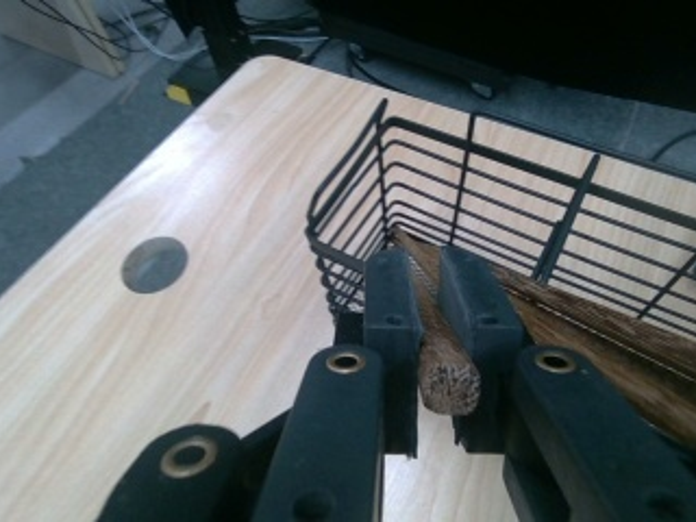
Between the spot at 38,127 and the spot at 331,127, the object deeper in the scene is the spot at 38,127.
Comparing the spot at 405,77 and the spot at 501,392, the smaller distance from the camera belongs to the spot at 501,392.
In camera coordinates, the spot at 570,209 has a depth of 18.0 centimetres.
Judging by eye, the spot at 516,166 is 21.2 centimetres from the camera.
Going straight from the spot at 331,127 to the spot at 405,77 covers 112.3 centimetres.
Measured point to point, the spot at 516,166 and the spot at 48,109 are 161.0 centimetres apart.
Relative to the camera, the spot at 48,109 sits at a depth of 143.9 centimetres.
